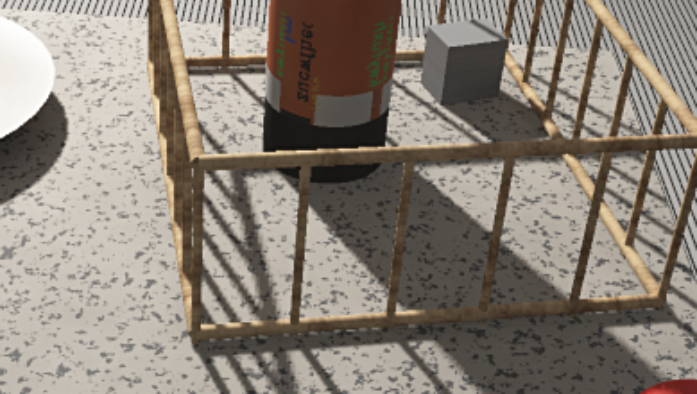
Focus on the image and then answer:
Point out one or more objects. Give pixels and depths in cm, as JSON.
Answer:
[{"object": "block", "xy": [463, 61], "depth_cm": 84.4}]

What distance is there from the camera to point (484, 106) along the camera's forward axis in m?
0.861

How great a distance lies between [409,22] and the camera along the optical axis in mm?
2594

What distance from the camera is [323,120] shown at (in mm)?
744

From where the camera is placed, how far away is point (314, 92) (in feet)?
2.410

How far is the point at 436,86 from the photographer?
85.8cm

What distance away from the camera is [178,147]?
68.4 centimetres
